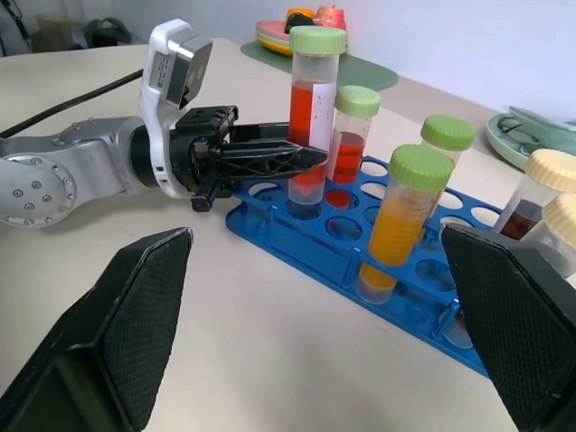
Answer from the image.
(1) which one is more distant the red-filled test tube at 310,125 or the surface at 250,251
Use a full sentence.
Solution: Between the red-filled test tube at 310,125 and the surface at 250,251, the object deeper in the scene is the surface at 250,251.
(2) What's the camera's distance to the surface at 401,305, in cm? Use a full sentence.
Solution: The estimated depth of the surface at 401,305 from the camera is 27.2 cm.
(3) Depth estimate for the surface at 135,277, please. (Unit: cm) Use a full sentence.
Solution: Seen from the camera, the surface at 135,277 lies at a depth of 6.8 cm.
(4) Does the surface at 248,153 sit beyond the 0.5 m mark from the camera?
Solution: no
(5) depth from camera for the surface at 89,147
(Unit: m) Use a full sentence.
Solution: Looking through the camera, the surface at 89,147 is about 0.247 m away.
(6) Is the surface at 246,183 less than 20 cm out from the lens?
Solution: no
